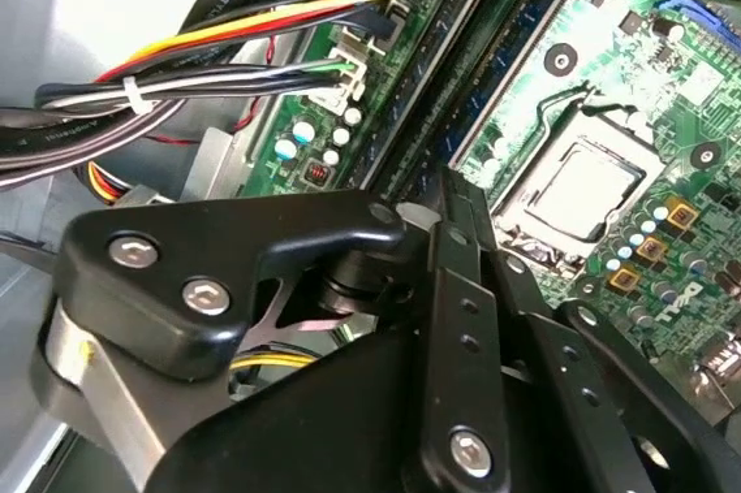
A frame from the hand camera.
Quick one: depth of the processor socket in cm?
20.1 cm.
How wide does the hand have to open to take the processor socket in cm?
Just about 5.5 cm.
